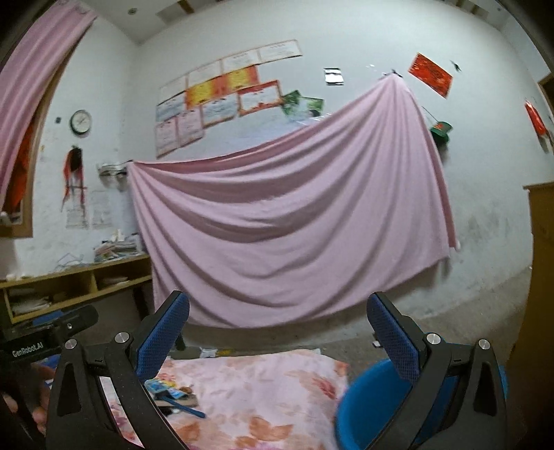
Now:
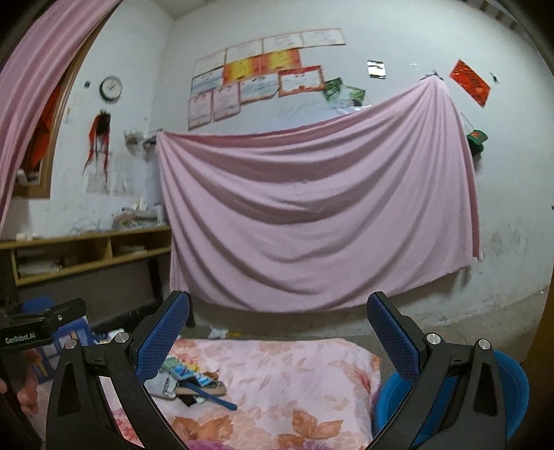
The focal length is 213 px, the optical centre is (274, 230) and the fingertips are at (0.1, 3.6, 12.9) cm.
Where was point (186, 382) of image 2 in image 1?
[162, 396]
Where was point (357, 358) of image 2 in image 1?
[319, 366]
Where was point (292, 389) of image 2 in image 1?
[253, 398]
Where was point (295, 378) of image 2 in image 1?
[256, 388]
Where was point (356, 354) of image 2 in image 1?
[318, 363]
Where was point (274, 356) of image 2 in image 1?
[239, 370]
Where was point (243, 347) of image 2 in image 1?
[213, 363]
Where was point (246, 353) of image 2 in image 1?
[216, 368]
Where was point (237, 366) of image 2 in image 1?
[207, 380]
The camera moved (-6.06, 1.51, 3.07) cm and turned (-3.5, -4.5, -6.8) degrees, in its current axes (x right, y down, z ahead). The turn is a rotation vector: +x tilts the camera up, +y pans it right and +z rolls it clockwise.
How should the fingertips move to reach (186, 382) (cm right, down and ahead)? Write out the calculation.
In image 1: (162, 396)
Lens distortion: too large to triangulate
Depth: about 19.2 cm
Right of the camera: about -10.7 cm
Down from the camera: about 18.3 cm
From the fingertips = (right, down, depth) - fingertips = (-10.7, 18.3, 19.2) - (0.1, 3.6, 12.9) = (-10.8, 14.7, 6.3) cm
Would closing now pinch that exact spot? no
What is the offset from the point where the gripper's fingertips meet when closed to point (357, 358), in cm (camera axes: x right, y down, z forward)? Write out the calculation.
In image 1: (319, 366)
Lens distortion: too large to triangulate
Depth: about 27.9 cm
Right of the camera: about 13.4 cm
Down from the camera: about 20.6 cm
From the fingertips = (right, down, depth) - fingertips = (13.4, 20.6, 27.9) - (0.1, 3.6, 12.9) = (13.3, 17.0, 15.0) cm
Would closing now pinch that exact spot? no
